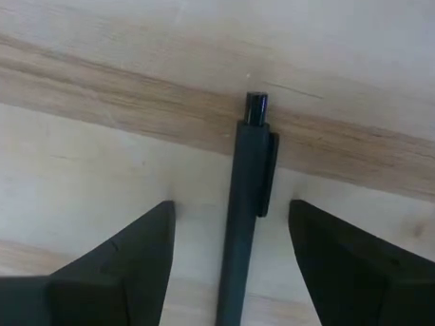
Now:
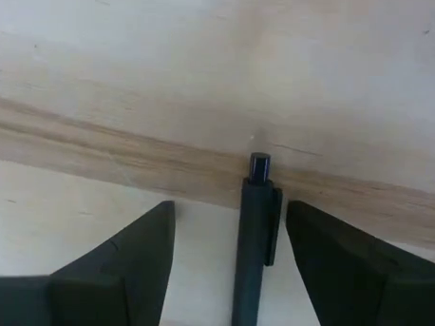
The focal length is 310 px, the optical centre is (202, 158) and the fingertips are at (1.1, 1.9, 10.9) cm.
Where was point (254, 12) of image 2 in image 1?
out of view
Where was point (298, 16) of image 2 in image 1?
out of view
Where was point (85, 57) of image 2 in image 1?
out of view
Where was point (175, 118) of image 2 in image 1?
[165, 52]
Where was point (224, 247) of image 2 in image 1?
[215, 198]
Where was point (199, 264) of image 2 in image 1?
[189, 215]
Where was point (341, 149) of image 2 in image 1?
[344, 91]
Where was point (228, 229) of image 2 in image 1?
[220, 177]
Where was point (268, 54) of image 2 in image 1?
out of view
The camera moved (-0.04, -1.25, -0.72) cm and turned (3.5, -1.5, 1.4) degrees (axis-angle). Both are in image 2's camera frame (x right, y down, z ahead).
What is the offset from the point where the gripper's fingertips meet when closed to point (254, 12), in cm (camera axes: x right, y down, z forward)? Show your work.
Match in image 1: out of view, so can't triangulate
Depth: about 9.0 cm
Right of the camera = (x - centre x) * depth / focal length = (254 - 202) * 9.0 / 310 = 1.5 cm
Down from the camera = (y - centre y) * depth / focal length = (12 - 158) * 9.0 / 310 = -4.2 cm
Offset = (right, down, depth) - fingertips = (1.5, -4.2, 9.0) - (1.1, 1.9, 10.9) = (0.4, -6.1, -1.9) cm
Is that point where the fingertips would close? no
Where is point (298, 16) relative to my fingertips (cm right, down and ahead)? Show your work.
Match in image 1: out of view, so can't triangulate
Depth: about 9.0 cm
Right of the camera = (x - centre x) * depth / focal length = (298 - 202) * 9.0 / 310 = 2.8 cm
Down from the camera = (y - centre y) * depth / focal length = (16 - 158) * 9.0 / 310 = -4.1 cm
Offset = (right, down, depth) - fingertips = (2.8, -4.1, 9.0) - (1.1, 1.9, 10.9) = (1.7, -6.0, -1.9) cm
Is that point where the fingertips would close? no
